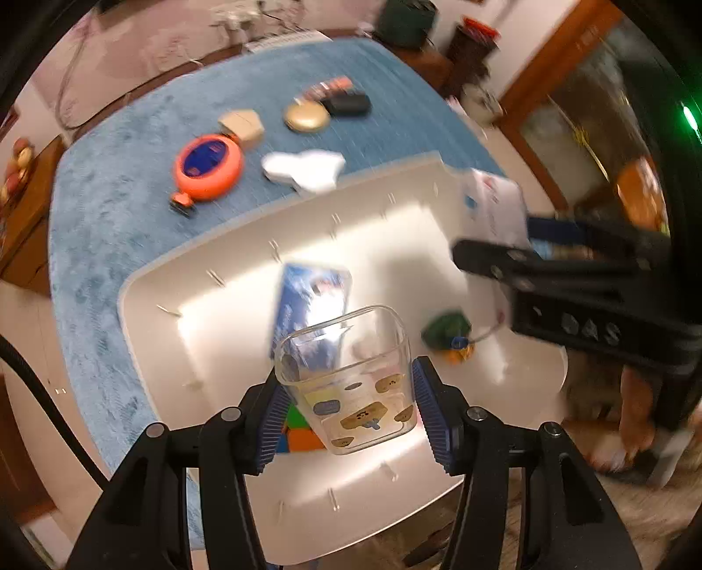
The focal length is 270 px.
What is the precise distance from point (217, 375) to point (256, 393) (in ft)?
0.52

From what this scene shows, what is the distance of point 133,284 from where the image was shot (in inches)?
5.58

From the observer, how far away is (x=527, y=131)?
122.6 cm

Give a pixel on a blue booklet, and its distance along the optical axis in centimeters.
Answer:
(312, 303), 21.1 centimeters

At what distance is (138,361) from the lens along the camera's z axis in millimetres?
133

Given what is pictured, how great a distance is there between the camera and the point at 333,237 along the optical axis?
0.26 m

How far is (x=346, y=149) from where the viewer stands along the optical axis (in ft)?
0.94

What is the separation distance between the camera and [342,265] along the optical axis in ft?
0.84

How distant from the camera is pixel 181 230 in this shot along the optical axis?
9.24 inches

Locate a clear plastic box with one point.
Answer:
(351,377)

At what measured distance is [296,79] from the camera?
304mm

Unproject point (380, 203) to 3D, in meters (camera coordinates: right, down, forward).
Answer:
(0.026, -0.085, 0.243)

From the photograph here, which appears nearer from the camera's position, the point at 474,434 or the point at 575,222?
the point at 474,434

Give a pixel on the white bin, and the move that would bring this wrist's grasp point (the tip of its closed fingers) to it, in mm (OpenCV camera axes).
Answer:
(154, 333), offset (-155, -3, 38)

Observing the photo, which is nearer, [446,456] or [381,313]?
[446,456]

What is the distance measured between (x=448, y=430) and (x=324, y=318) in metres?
0.15

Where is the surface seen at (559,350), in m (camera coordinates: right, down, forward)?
(0.192, 0.053, 0.193)

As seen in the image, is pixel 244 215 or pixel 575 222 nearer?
pixel 575 222

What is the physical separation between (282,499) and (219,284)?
217 millimetres

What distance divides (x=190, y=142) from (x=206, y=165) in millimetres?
91
